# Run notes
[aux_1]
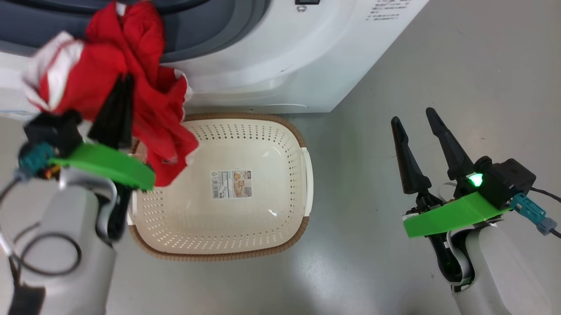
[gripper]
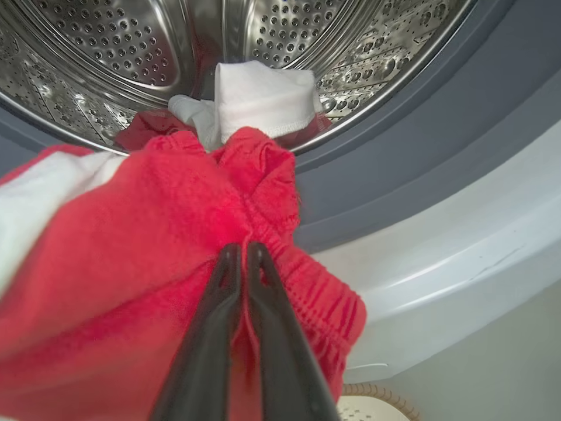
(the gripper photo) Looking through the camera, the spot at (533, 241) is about 7.0 in away.
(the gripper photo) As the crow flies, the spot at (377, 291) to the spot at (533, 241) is 3.6 in.
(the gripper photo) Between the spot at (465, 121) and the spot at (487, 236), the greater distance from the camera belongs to the spot at (487, 236).
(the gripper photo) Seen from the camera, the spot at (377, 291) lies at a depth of 7.7 in.
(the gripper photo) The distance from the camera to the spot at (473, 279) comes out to 7.6 in.
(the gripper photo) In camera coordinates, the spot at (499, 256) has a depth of 7.3 in.
